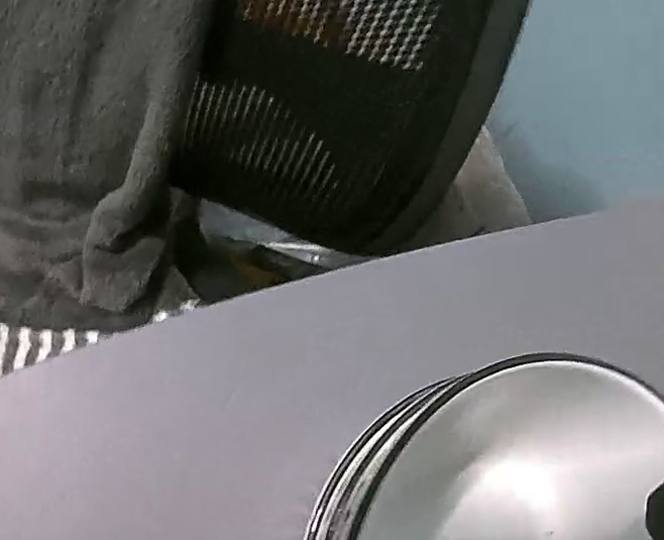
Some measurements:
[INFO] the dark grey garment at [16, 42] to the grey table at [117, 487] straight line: 22 cm
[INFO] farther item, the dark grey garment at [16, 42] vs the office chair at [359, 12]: the dark grey garment
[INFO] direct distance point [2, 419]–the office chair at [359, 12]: 19 cm
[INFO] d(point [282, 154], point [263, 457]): 17 cm
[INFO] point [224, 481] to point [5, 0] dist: 24 cm
